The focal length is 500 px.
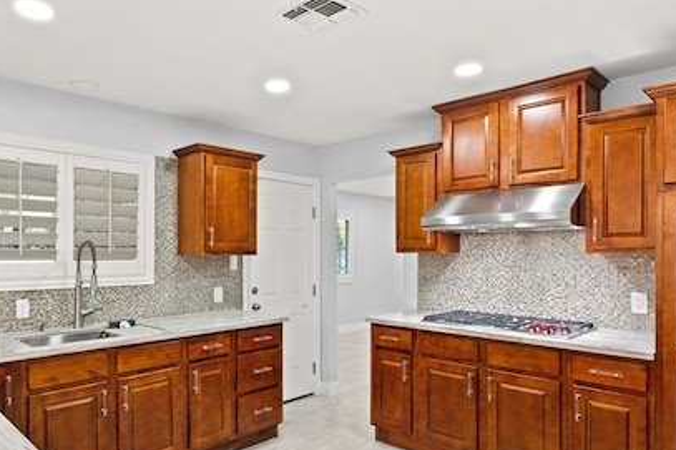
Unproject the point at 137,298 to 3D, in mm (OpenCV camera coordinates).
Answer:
(-1511, 549, 3627)

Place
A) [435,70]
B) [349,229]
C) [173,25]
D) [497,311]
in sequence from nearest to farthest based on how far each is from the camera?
[173,25], [435,70], [497,311], [349,229]

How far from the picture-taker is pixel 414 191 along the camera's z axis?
407 cm

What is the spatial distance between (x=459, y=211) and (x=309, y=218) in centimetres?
192

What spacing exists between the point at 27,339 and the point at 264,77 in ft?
7.14

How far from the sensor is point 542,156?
3.42 m

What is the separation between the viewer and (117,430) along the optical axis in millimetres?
2824

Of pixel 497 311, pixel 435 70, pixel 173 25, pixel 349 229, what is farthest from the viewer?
pixel 349 229

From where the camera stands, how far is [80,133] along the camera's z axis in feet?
11.1

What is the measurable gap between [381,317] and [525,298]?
1.05 metres

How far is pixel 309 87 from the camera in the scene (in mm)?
3405

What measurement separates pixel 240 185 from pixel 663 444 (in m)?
3.10

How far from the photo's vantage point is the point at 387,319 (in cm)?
376

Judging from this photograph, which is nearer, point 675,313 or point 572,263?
point 675,313

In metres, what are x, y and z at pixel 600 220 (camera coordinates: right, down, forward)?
(1.53, -0.02, 3.17)

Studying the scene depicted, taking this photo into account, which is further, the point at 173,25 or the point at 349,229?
the point at 349,229

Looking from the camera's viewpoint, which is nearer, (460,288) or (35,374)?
(35,374)

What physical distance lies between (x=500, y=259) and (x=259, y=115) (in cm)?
219

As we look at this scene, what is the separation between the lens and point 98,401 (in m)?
2.75

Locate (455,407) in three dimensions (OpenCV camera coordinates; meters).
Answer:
(0.77, 1.22, 3.41)

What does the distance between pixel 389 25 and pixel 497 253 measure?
2.08m

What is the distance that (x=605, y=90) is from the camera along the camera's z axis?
11.6 feet

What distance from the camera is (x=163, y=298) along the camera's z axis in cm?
380
